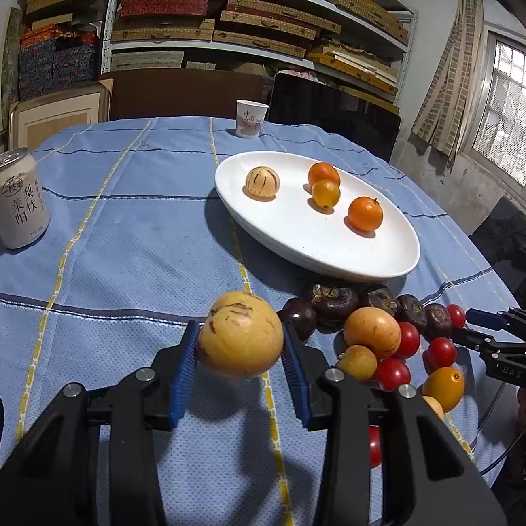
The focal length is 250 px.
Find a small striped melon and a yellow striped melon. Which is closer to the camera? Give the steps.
Small striped melon: at (262, 183), depth ≈ 26.9 cm
Yellow striped melon: at (240, 335), depth ≈ 9.8 cm
Comparison: 9.8 < 26.9
Closer: yellow striped melon
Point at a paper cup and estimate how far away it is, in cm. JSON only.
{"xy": [250, 118], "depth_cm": 47.3}
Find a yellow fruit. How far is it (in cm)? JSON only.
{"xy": [325, 194], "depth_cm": 28.2}
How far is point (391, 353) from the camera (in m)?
0.143
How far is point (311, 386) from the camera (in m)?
0.070
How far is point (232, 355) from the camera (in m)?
0.096
